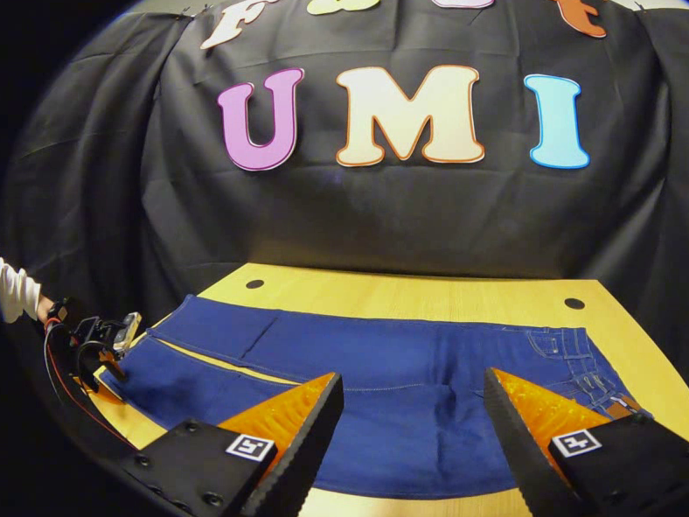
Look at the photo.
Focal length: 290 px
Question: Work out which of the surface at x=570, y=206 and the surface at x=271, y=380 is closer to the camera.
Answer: The surface at x=271, y=380

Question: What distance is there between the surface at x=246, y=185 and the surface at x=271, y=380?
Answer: 69.0 centimeters

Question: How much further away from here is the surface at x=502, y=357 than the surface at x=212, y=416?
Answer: 5.8 centimeters

